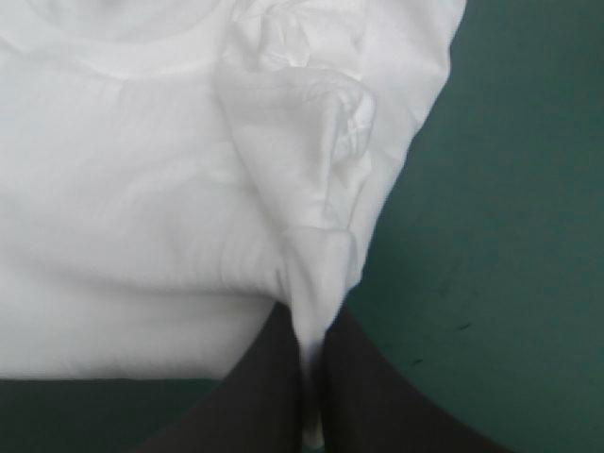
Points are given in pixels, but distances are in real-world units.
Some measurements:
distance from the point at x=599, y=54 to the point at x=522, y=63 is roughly 40 millimeters
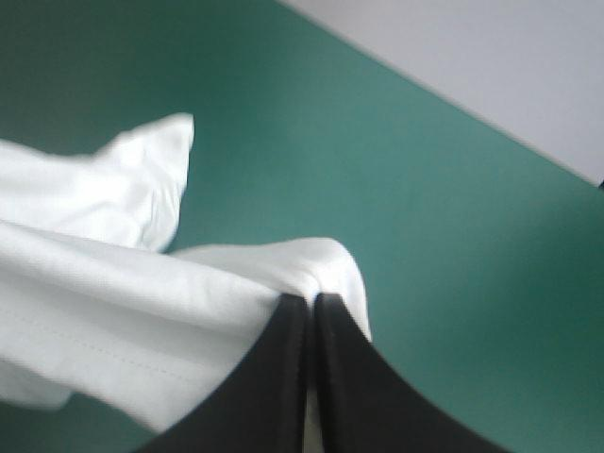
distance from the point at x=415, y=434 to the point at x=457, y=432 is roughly 6 millimeters
